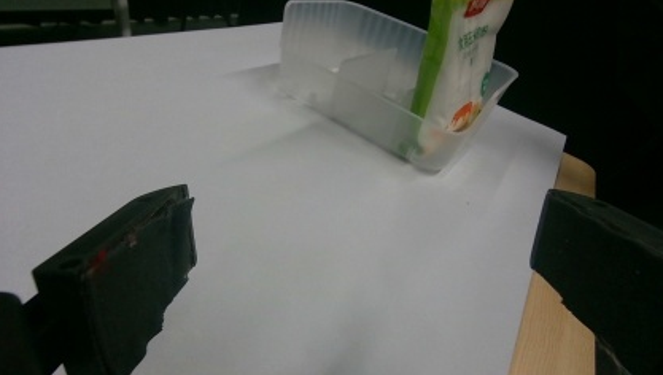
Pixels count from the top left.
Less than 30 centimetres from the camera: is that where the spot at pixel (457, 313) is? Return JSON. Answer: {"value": true}
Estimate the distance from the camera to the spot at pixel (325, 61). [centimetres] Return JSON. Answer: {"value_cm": 46.5}
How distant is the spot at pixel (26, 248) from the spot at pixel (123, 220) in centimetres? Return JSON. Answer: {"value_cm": 17.2}
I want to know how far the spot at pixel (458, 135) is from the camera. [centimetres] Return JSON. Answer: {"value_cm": 30.8}
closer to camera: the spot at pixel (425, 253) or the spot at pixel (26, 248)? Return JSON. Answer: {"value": "spot at pixel (26, 248)"}
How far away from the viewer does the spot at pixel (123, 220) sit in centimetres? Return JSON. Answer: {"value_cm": 6.8}
